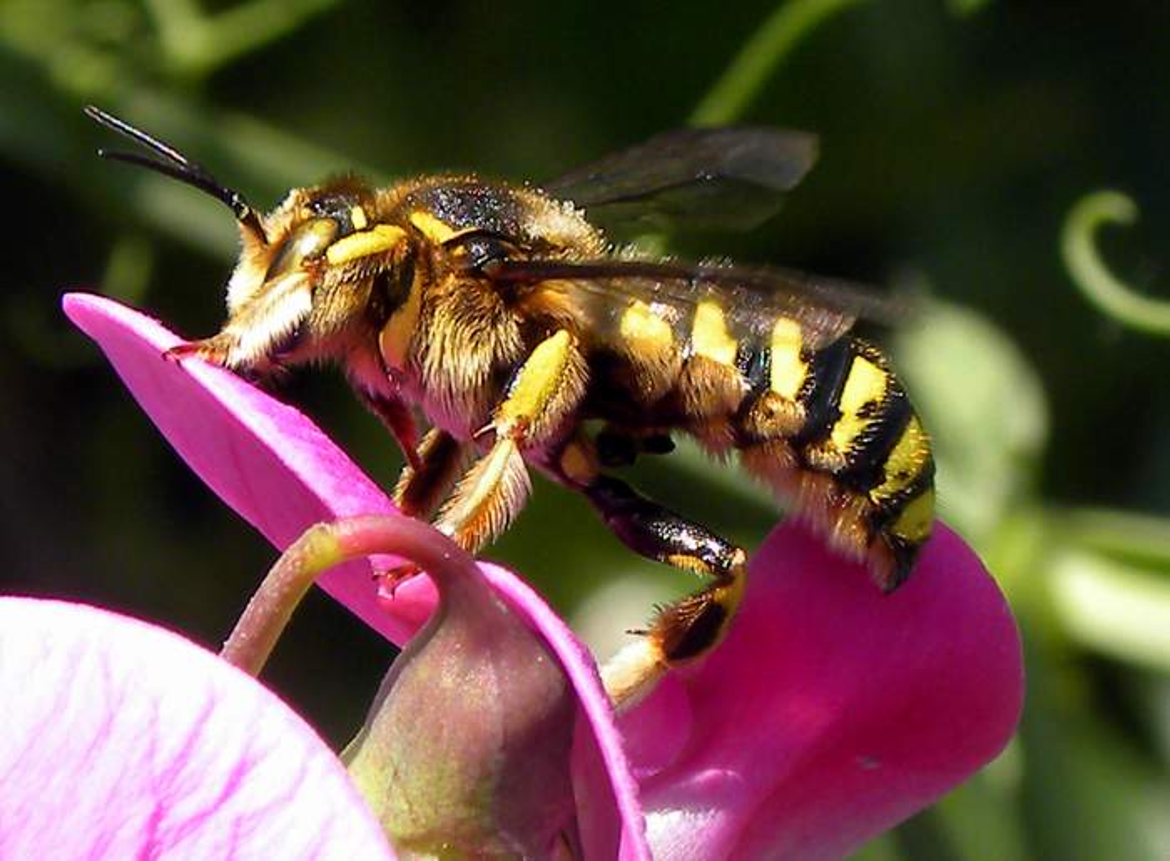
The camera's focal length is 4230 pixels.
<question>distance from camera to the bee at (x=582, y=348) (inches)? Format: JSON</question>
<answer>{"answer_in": 2.9}</answer>
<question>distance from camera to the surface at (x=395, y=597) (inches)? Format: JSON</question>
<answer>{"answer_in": 2.7}</answer>
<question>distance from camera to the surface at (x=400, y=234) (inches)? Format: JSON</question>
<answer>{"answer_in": 2.8}</answer>
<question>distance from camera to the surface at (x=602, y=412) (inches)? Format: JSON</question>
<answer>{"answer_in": 2.9}</answer>
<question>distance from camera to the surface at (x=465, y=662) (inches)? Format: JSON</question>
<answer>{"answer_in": 2.5}</answer>
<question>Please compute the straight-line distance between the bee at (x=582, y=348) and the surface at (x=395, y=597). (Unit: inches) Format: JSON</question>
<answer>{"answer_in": 0.3}</answer>
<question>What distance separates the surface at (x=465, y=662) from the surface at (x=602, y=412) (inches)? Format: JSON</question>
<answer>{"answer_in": 0.4}</answer>
